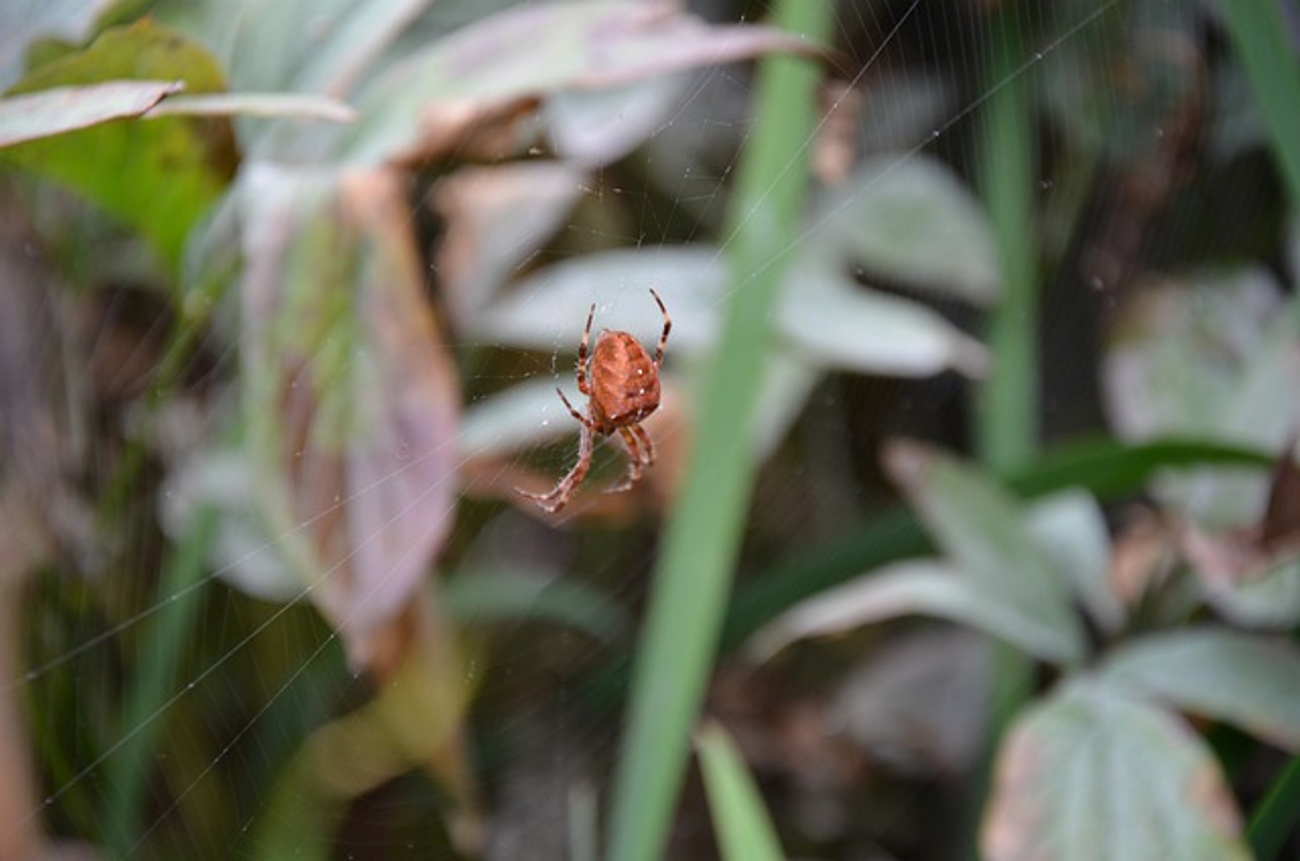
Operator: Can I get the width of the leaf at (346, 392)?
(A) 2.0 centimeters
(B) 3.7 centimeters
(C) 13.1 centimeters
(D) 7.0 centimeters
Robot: B
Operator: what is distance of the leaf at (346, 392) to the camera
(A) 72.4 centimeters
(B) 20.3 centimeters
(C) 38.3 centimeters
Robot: C
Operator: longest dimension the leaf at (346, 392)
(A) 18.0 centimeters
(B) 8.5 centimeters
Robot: B
